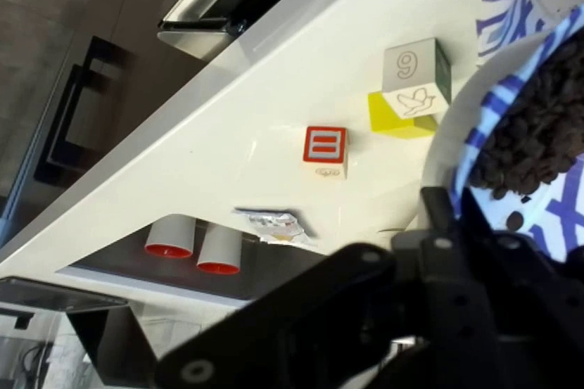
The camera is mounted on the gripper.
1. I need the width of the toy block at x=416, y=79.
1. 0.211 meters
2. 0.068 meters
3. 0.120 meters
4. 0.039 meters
4
